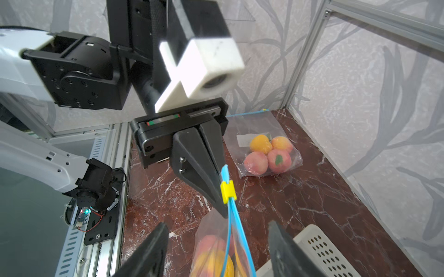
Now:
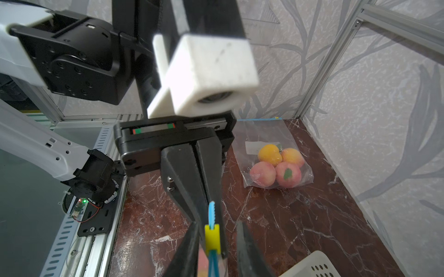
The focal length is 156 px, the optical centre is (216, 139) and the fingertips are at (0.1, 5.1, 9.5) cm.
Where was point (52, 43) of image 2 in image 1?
[61, 63]
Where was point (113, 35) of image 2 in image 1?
[112, 48]
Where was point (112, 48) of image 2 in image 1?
[112, 60]
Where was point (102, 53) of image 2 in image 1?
[104, 66]
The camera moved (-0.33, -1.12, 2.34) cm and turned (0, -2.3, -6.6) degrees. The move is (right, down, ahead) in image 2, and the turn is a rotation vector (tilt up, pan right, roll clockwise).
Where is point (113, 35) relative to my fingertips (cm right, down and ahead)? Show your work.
Same point in image 1: (112, 48)
Lens distortion: small, but non-square pixels can throw off triangulation
Estimated depth ≈ 13.8 cm
Right of the camera ≈ -9.1 cm
Down from the camera ≈ -8.7 cm
Offset = (right, down, depth) - fingertips = (-9.1, -8.7, 13.8) - (0.1, 5.1, 9.5) = (-9.2, -13.8, 4.3) cm
Between the fingers? no
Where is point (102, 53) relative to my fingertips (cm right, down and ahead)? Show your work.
Same point in image 1: (104, 66)
Lens distortion: small, but non-square pixels can throw off triangulation
Estimated depth ≈ 15.5 cm
Right of the camera ≈ -11.4 cm
Down from the camera ≈ -8.0 cm
Offset = (right, down, depth) - fingertips = (-11.4, -8.0, 15.5) - (0.1, 5.1, 9.5) = (-11.5, -13.1, 6.0) cm
Between the fingers? no
